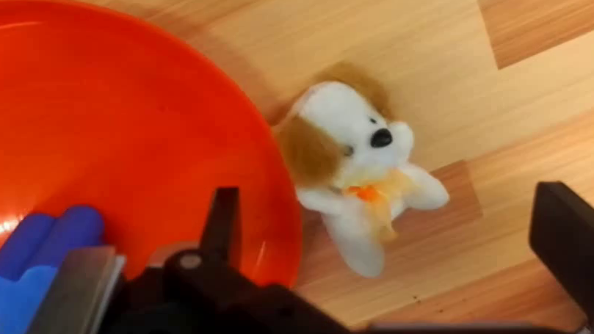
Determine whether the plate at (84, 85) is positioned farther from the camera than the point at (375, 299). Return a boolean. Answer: false
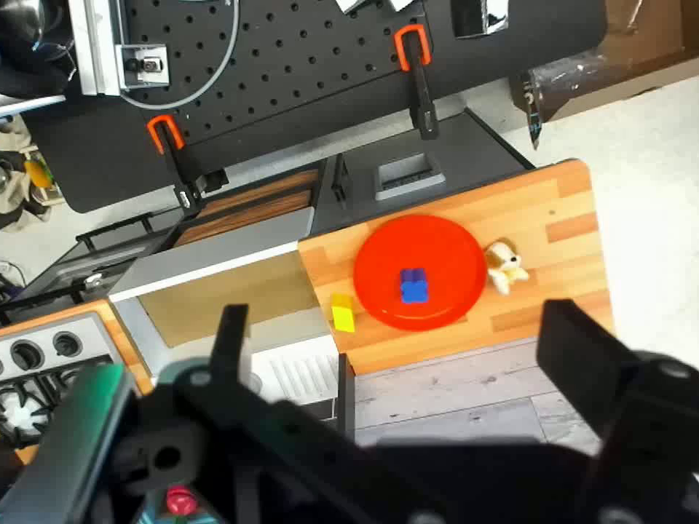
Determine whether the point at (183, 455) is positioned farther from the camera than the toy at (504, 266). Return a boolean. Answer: false
